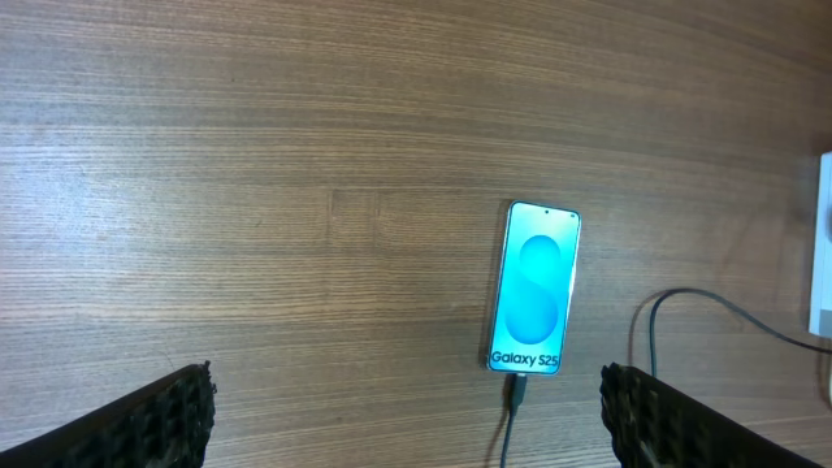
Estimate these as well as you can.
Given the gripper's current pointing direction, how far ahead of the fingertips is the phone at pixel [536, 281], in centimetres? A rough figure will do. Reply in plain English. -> To be level with the phone at pixel [536, 281], the gripper must still advance 24 cm.
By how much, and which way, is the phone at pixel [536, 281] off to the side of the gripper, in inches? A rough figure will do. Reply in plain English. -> Centering the tool tip on the phone at pixel [536, 281] calls for a sideways translation of 4 in to the right.
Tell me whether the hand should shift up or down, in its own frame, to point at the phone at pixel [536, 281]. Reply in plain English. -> In the tool frame, pointing straight at the phone at pixel [536, 281] requires the gripper to move down.
